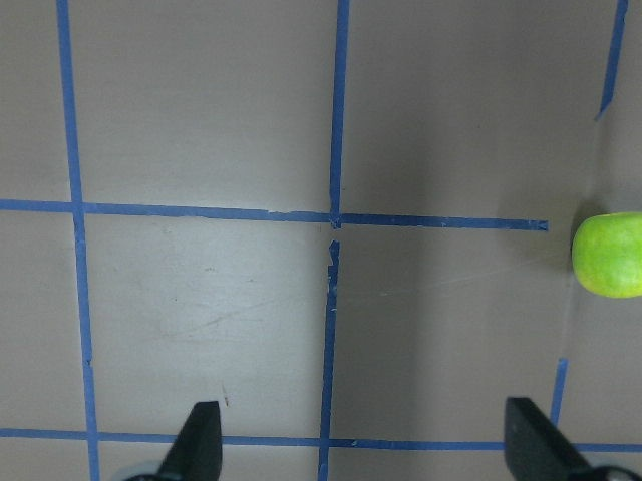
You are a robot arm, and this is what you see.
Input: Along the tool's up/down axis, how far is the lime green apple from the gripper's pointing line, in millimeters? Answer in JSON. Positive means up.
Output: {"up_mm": 29}
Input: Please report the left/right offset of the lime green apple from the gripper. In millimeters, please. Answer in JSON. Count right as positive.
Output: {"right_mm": 234}
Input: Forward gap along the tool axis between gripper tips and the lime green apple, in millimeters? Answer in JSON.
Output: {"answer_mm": 254}
